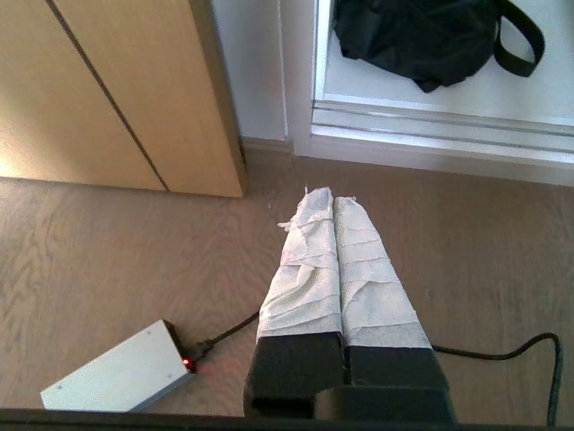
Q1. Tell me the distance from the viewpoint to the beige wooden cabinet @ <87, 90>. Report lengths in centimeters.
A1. I'd say 54.8 centimeters.

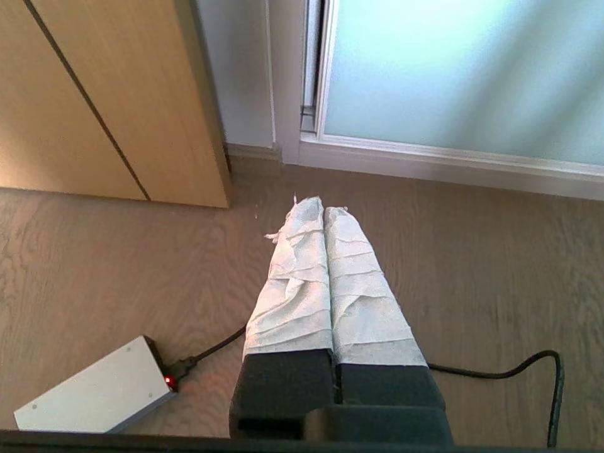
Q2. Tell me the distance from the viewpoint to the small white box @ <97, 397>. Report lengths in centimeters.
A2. I'd say 60.3 centimeters.

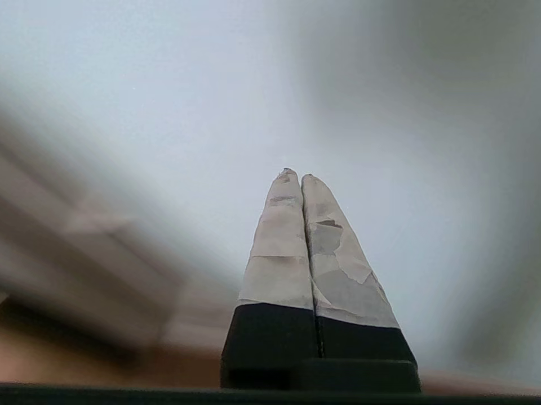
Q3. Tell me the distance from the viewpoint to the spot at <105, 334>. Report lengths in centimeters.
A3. I'd say 98.8 centimeters.

